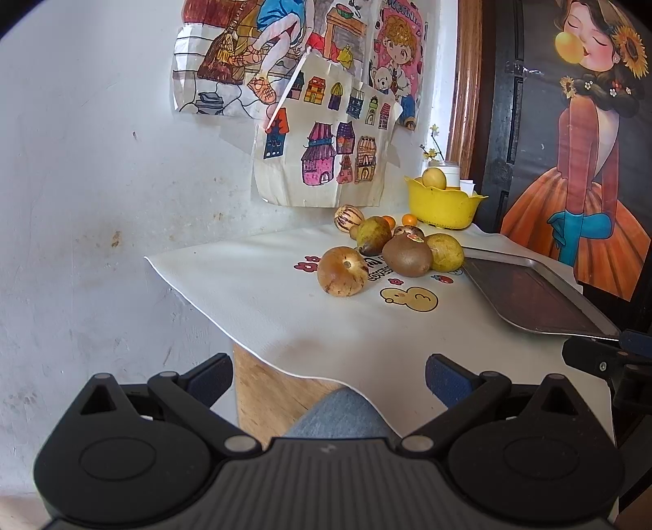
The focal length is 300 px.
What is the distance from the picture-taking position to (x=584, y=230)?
73.2 cm

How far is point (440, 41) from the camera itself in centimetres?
63.7

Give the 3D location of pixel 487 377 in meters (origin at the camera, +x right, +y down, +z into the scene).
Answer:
(0.058, 0.034, 0.094)

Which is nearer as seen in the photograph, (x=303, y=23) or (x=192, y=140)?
(x=192, y=140)

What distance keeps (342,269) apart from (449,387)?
18.3 centimetres

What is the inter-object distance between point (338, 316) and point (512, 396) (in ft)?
0.639

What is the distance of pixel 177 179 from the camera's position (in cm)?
32.4

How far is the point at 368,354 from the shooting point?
22.0 cm

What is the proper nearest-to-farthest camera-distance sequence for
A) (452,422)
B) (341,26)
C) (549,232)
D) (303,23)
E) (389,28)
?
(452,422), (303,23), (341,26), (389,28), (549,232)

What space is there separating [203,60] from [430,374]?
0.399 metres

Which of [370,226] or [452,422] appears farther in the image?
[370,226]

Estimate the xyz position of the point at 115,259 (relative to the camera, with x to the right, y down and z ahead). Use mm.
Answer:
(-254, -26, 294)

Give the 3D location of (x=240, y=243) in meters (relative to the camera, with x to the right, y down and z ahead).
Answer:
(-0.122, -0.053, 0.403)

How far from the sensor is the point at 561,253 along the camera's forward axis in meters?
0.807

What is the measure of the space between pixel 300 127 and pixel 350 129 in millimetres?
125

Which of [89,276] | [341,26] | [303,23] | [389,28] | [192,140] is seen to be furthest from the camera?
[389,28]

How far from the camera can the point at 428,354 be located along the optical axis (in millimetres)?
228

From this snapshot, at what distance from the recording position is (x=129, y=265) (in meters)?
0.311

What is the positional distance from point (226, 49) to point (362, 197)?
1.355ft

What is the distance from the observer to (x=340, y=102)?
472 millimetres

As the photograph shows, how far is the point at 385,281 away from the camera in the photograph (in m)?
0.353

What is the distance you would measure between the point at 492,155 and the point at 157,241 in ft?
3.316
